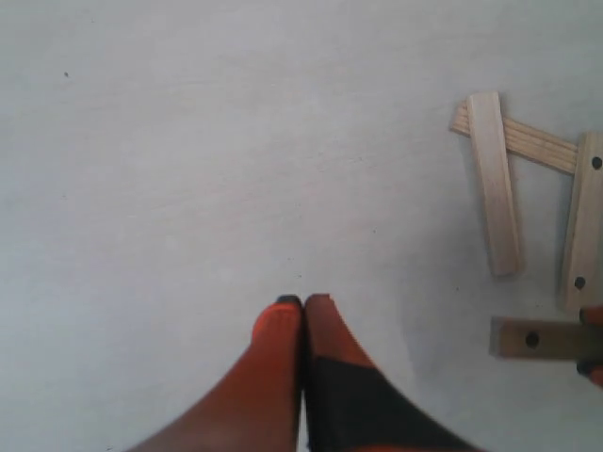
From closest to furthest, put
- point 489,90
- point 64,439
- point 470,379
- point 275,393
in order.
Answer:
point 275,393, point 64,439, point 470,379, point 489,90

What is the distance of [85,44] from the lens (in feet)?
0.855

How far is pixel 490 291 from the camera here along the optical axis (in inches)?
11.26

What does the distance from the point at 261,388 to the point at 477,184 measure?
0.820 feet

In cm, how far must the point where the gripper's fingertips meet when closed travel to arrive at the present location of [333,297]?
15.2

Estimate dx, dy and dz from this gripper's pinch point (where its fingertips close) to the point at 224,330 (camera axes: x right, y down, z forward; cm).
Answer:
(-4.3, 3.8, 13.8)

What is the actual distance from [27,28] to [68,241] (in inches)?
4.69

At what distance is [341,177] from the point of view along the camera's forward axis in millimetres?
278

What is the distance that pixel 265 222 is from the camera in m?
0.267

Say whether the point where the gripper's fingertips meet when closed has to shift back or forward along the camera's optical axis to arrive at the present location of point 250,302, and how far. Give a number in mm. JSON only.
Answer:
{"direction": "forward", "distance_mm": 142}

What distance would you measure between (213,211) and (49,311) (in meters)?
0.098

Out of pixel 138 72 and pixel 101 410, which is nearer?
pixel 101 410

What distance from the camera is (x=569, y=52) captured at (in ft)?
1.028

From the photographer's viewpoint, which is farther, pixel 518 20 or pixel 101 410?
pixel 518 20

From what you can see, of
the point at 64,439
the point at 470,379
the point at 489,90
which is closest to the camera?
the point at 64,439

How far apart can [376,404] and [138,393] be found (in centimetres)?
21.3

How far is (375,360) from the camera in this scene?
0.885 feet

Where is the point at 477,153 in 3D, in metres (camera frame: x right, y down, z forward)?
(0.109, -0.031, 0.286)

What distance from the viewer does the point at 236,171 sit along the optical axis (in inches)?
10.53

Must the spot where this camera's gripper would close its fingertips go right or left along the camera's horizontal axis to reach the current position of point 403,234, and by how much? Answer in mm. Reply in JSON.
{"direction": "right", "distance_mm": 61}

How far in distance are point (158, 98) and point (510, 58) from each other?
0.734 ft

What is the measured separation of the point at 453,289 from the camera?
0.282 m

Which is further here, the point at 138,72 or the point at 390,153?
the point at 390,153

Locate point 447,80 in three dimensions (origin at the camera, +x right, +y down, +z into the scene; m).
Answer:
(0.093, -0.079, 0.296)

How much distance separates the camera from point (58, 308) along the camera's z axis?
24.5 centimetres

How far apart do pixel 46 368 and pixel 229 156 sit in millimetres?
146

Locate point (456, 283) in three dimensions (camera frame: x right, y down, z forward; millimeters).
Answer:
(95, 48, 283)
